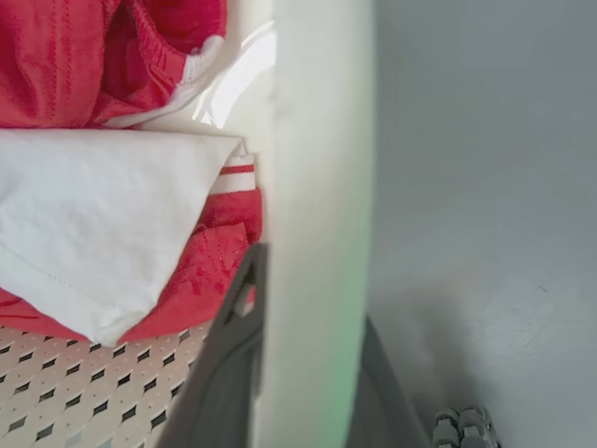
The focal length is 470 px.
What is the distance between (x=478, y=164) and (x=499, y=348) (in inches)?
7.09

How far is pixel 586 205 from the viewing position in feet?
1.299

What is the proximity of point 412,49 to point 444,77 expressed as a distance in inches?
1.36

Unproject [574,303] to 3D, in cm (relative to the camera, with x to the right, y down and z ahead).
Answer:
(24.7, 7.1, 42.4)

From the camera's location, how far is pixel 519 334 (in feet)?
1.452

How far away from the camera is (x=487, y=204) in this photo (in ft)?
1.347

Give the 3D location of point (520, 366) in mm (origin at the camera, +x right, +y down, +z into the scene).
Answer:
(212, 137, 452)

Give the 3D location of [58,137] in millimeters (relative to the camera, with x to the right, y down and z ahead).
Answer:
(-108, -39, 207)

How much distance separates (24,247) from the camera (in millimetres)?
203

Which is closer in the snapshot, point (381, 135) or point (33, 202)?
point (33, 202)

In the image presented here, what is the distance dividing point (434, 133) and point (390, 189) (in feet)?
0.196

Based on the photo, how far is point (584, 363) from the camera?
1.446 feet

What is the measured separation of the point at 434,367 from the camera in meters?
0.468

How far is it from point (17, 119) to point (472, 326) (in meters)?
0.404

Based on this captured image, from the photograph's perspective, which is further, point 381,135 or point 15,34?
point 381,135

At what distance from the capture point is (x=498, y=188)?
0.405 meters

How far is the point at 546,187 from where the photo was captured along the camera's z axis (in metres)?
0.397

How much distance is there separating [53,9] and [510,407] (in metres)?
0.498

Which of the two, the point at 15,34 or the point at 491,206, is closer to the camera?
the point at 15,34

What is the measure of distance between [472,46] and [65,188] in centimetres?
32.0

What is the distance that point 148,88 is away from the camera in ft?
0.759
